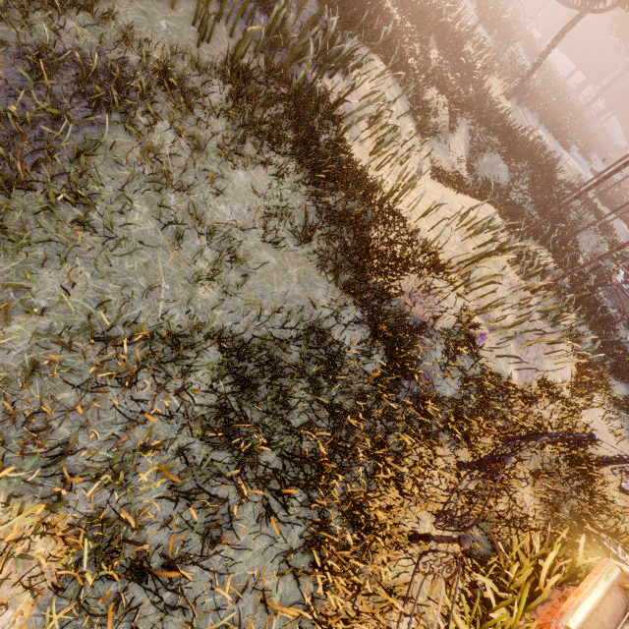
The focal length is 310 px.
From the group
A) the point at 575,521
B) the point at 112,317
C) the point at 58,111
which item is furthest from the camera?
the point at 575,521

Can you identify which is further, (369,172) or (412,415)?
(369,172)

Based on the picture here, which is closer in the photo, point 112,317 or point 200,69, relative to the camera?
point 112,317

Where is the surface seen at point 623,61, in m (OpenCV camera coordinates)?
(74.08, -60.65, 75.38)

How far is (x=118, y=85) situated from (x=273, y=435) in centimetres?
538

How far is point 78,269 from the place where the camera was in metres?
3.46

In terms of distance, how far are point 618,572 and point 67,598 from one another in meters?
7.70

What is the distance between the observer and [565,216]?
21.9 meters

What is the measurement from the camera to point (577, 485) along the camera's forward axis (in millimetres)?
8234

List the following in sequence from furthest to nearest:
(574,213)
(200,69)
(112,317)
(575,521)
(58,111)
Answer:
(574,213)
(575,521)
(200,69)
(58,111)
(112,317)

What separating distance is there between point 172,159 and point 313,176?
10.6ft

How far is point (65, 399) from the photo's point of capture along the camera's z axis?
9.43 feet

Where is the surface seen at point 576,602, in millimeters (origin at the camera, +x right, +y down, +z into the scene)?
(3757, 4138, 4512)

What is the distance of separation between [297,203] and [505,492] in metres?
8.19

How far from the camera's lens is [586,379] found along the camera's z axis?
10898 millimetres

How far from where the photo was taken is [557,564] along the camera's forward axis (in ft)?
19.6

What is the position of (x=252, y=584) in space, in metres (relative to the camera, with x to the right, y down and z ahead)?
(-0.68, 2.95, 3.44)

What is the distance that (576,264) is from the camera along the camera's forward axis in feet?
59.1

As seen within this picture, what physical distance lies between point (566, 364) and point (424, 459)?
8.67 meters

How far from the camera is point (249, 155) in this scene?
18.3 ft

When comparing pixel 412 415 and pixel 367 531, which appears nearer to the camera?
pixel 367 531

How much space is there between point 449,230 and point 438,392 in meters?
5.50

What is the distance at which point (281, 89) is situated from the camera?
290 inches
